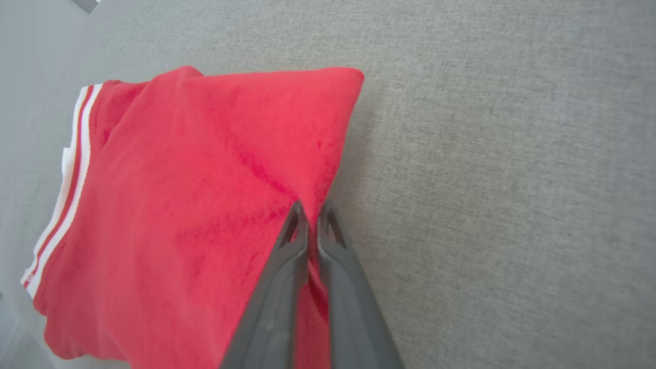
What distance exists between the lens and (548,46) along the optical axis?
12.3 cm

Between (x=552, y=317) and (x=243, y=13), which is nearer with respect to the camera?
(x=552, y=317)

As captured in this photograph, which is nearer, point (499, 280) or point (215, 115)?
point (499, 280)

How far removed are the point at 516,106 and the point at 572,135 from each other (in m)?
0.024

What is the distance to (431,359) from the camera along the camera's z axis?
0.105 meters

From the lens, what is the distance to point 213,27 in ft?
0.720

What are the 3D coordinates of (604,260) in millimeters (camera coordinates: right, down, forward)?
(98, 27, 94)

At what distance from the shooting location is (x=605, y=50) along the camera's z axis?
11.5 cm

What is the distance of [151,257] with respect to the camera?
13.2cm

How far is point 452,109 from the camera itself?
128 mm

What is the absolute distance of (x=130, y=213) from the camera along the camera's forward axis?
145 mm

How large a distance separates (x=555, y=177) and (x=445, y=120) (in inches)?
1.93

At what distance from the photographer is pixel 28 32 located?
1.954ft

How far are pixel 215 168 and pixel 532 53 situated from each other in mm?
162

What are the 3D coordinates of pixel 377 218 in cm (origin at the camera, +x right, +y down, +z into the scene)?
(2.3, 1.5, 12.6)

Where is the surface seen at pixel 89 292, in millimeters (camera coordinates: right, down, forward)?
(-140, 64, 152)

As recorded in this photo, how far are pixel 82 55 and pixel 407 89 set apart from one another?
0.414 m

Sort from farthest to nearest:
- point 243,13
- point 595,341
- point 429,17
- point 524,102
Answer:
point 243,13, point 429,17, point 524,102, point 595,341

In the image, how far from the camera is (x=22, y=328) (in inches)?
8.18

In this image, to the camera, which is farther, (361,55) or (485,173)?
(361,55)

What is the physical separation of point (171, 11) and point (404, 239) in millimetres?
307

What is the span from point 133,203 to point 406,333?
0.150 metres

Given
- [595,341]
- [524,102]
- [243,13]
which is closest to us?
[595,341]
